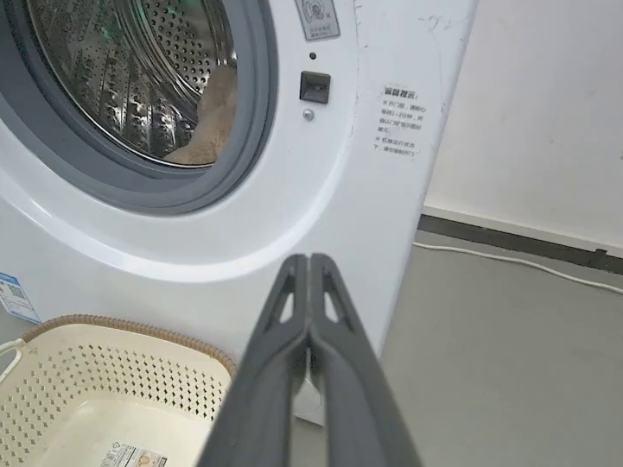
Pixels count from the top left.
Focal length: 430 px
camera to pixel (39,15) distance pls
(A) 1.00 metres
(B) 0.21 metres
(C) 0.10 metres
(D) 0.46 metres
D
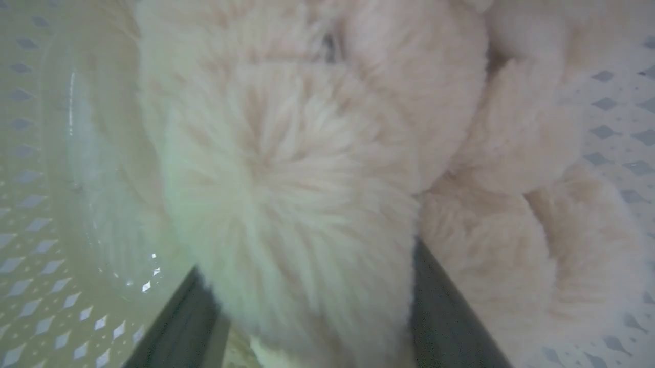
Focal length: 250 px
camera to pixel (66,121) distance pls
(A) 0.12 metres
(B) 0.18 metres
A
